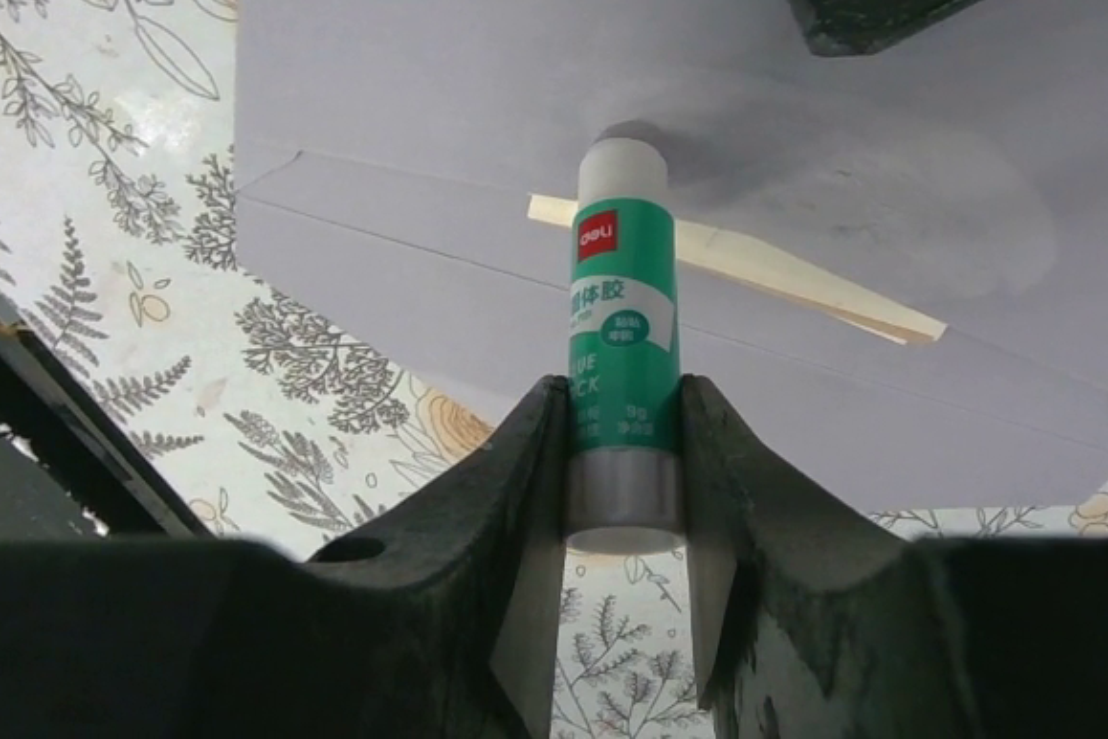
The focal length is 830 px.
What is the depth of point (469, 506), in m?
0.086
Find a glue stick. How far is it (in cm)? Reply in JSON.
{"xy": [624, 475], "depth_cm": 12.5}
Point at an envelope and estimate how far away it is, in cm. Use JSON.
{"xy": [1076, 173], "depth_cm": 16.3}
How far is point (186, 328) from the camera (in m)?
0.208
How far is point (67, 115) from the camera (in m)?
0.179
